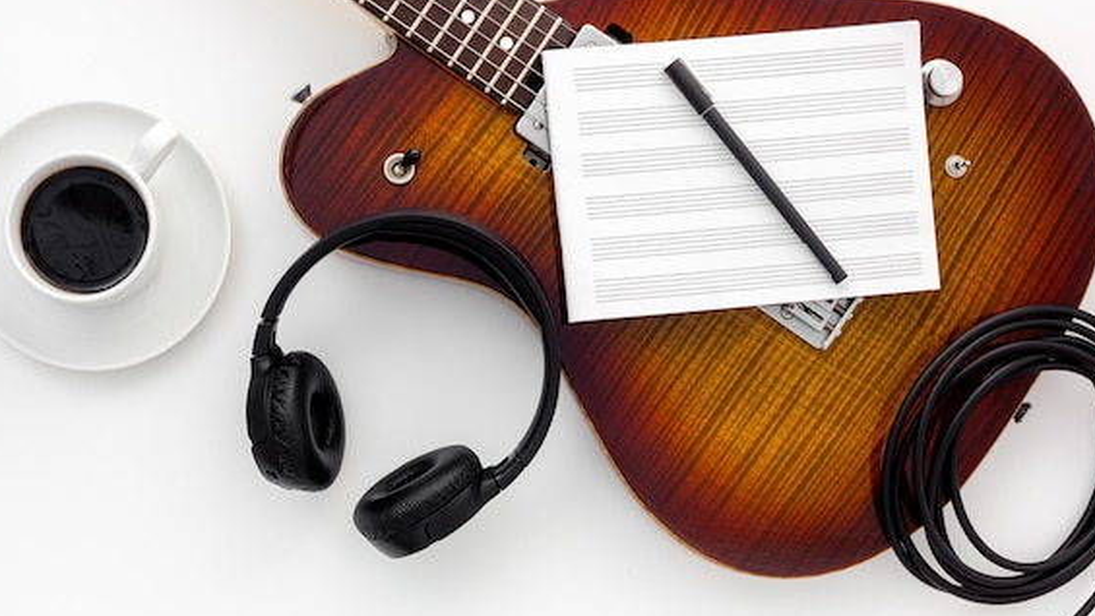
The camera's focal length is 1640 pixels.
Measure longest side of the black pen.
about 15.2 centimetres

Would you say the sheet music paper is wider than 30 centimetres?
no

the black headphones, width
about 17.0 centimetres

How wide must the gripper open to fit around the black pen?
about 0.8 centimetres

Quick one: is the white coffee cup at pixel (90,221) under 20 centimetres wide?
yes

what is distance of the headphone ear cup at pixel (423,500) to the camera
about 86.1 centimetres

